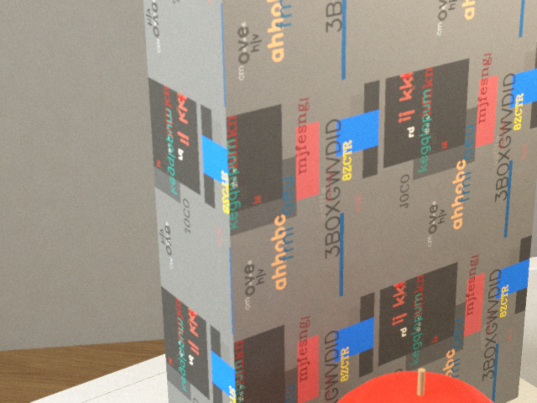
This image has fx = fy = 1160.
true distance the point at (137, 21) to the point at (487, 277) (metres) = 2.49
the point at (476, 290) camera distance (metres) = 0.51
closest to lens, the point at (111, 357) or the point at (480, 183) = point at (480, 183)
